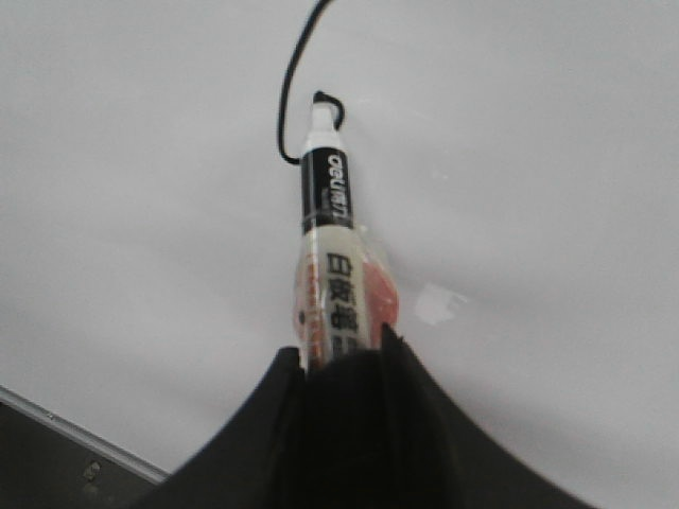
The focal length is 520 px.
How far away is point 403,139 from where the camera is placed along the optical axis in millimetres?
172

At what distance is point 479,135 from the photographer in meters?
0.162

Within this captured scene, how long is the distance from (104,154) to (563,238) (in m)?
0.189

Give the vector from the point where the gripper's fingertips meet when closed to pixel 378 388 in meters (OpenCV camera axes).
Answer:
(0.004, -0.006, -0.025)

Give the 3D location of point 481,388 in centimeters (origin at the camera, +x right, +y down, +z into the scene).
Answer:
(5.8, 5.9, 21.2)

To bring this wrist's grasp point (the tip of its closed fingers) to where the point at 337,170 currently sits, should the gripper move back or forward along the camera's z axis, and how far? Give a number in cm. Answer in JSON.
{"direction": "forward", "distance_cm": 3.6}

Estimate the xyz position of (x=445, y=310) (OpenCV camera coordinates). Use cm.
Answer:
(4.2, 2.6, 20.0)

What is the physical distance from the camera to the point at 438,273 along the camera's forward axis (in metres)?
0.193

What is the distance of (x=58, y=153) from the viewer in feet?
0.794

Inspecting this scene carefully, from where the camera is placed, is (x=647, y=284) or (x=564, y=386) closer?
(x=647, y=284)

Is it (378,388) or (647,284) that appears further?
(647,284)

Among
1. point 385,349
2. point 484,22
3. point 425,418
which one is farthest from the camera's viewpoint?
point 484,22

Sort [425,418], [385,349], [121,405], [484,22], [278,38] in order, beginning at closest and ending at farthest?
[425,418]
[385,349]
[484,22]
[278,38]
[121,405]

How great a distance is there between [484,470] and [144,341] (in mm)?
255

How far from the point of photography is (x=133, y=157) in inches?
8.87

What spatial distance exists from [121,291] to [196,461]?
0.737 feet

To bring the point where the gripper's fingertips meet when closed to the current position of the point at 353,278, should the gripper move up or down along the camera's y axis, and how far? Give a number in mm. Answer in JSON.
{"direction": "up", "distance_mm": 23}

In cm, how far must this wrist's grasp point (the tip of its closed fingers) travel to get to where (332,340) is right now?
1.1

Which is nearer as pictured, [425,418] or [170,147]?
[425,418]

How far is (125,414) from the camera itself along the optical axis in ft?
1.101

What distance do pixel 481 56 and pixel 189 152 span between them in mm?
119

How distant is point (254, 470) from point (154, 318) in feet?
0.734

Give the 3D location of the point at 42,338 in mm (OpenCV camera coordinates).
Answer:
(-183, 60, 330)

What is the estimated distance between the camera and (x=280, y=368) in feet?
0.330

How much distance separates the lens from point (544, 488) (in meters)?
0.063

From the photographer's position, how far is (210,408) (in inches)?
11.64

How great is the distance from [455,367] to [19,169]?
226 mm
